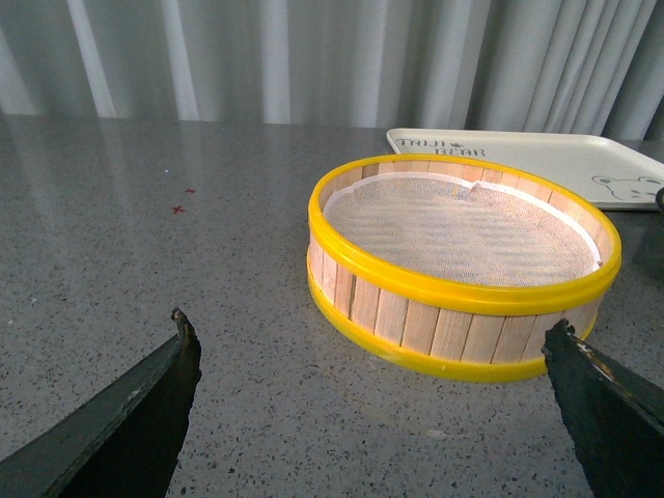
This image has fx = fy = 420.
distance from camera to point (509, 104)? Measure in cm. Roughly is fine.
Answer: I'd say 70 cm.
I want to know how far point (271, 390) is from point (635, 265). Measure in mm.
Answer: Around 343 mm, point to point.
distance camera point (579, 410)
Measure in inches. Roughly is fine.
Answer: Maybe 3 in.
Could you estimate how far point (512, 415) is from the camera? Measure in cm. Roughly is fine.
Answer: Roughly 22 cm.
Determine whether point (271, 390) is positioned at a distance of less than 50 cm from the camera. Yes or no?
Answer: Yes
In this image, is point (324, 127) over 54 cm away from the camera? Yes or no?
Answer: Yes
